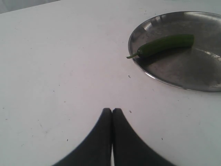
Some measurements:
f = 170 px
Question: vertical offset, wrist-cam image, gripper line to the vegetable near (165, 42)
(in inches) Format: JSON Count up as positive.
Answer: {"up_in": 0.5}

Question: Q: lateral offset of the vegetable near (165, 42) from the end effector's fingertips. (in inches) Format: JSON Count right as positive.
Answer: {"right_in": 4.3}

Question: Sideways distance, fingertips to the plate near (193, 69) in inches? Format: JSON Count right as positive.
Answer: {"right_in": 6.0}

Question: Suppose you drive the end effector forward by 20in. Would you still come up short of the plate near (193, 69)? Format: JSON
Answer: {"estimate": false}

